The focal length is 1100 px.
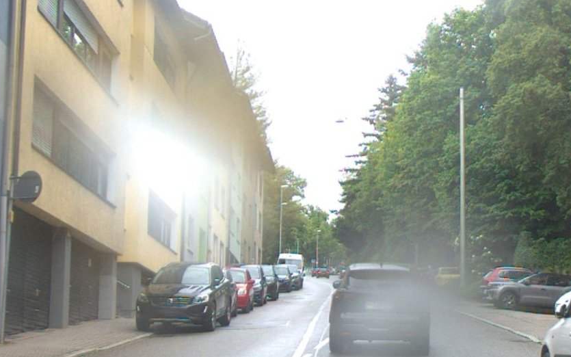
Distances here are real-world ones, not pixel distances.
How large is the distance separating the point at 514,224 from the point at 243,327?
29942 millimetres

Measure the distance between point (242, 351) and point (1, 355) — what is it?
168 inches

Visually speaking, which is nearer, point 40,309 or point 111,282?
point 40,309

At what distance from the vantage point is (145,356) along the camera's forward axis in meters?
19.4

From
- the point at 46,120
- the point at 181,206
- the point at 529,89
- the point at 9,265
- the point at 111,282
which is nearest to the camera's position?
the point at 9,265

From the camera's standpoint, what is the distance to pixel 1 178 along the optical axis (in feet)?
70.3

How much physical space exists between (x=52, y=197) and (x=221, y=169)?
32927 millimetres

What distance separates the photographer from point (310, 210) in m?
19.1

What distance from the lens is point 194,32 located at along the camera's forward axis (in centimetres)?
4598

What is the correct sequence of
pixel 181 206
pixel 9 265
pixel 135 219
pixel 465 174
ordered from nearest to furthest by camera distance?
pixel 9 265 → pixel 135 219 → pixel 181 206 → pixel 465 174

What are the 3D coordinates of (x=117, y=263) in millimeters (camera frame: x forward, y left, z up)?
(32165, 4794, -2340)

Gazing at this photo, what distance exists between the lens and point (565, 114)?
176 feet

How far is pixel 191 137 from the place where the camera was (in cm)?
4598

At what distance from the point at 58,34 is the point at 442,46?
172ft

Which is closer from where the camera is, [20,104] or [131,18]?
[20,104]

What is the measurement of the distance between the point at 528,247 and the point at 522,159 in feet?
13.8

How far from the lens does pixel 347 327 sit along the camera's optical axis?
1886cm

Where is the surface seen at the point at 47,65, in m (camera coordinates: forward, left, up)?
(24.30, 5.05, 2.29)

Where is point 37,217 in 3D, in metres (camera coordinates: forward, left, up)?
(25.01, 5.47, -0.83)

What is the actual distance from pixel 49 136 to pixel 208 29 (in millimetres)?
19974

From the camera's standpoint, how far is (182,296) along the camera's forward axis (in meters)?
26.8

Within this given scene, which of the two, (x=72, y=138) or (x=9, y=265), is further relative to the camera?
(x=72, y=138)

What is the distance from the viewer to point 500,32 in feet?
194
